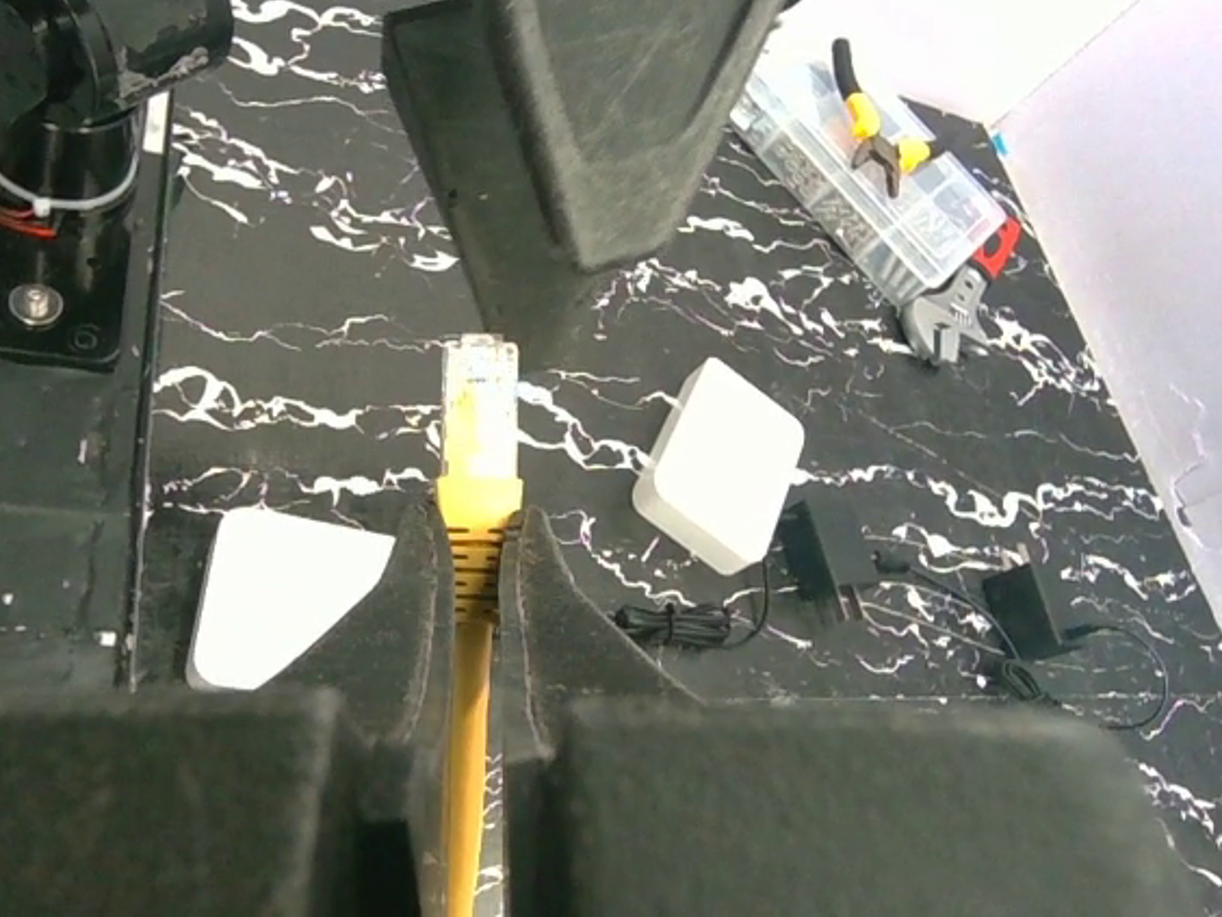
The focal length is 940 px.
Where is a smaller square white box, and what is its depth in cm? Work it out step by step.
Pixel: (718, 462)
Edges: (659, 436), (785, 499)
Size in pixels = sqrt((785 - 659)**2 + (499 - 436)**2) = 141 px
Real size ~ 7.6 cm
Depth = focal length * real size / size in pixels = 940 * 7.6 / 141 = 50.7 cm
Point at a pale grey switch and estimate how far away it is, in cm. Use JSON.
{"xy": [271, 603], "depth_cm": 35.1}
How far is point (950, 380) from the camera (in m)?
0.64
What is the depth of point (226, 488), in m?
0.39
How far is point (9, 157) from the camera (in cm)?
38.0
